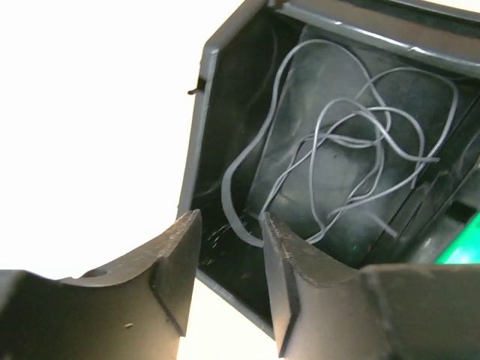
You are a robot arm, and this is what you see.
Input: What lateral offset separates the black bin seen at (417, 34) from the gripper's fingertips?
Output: Right: 76 mm.
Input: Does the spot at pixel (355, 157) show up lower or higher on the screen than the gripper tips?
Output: Higher.
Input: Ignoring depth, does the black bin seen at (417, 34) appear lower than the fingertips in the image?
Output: No.
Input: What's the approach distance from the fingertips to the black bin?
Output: 38 mm.
